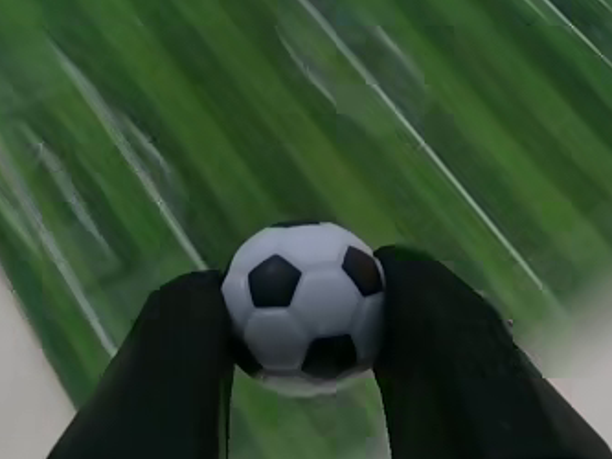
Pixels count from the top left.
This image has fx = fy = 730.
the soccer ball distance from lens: 0.087 meters.
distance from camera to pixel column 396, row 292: 0.087 meters.
